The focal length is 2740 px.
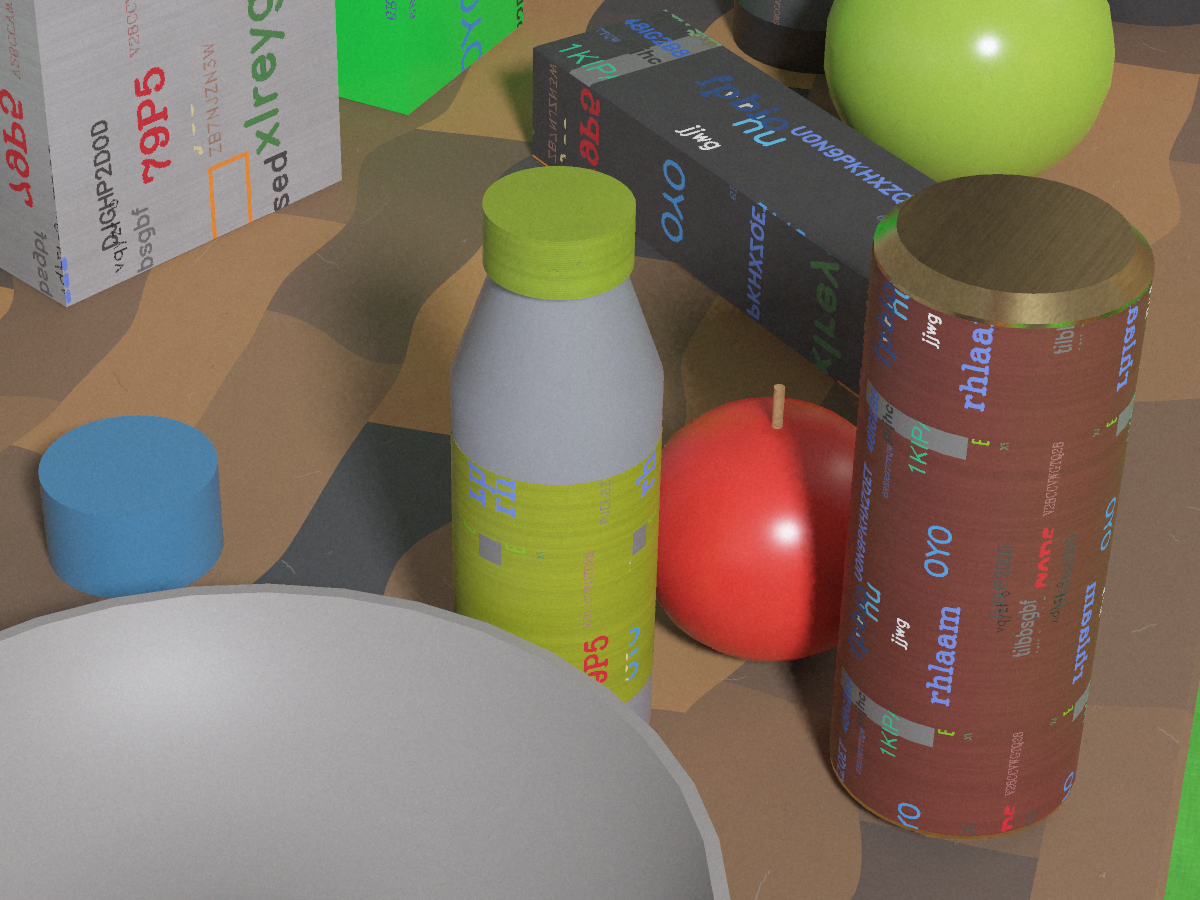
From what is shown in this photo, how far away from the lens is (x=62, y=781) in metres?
0.560

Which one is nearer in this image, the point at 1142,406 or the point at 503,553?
the point at 503,553

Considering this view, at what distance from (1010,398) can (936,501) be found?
2.8 cm

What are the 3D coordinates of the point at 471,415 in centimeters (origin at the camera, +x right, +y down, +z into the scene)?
(-2.6, -0.7, 54.6)

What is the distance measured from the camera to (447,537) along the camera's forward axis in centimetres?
66.0

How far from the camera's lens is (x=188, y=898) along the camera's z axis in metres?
0.551

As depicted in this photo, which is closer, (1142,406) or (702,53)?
(1142,406)

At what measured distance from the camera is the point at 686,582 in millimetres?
597

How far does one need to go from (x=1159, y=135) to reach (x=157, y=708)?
403 millimetres

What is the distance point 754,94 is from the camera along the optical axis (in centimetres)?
77.3

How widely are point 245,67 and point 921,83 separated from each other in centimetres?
18.7

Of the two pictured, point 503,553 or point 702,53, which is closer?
point 503,553

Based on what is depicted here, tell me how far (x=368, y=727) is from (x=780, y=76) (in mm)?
358

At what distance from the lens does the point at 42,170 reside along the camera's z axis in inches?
28.37

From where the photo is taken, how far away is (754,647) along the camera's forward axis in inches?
23.71

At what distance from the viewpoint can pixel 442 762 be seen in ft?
1.850

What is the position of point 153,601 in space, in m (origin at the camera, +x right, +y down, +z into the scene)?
(-0.093, 0.031, 0.570)
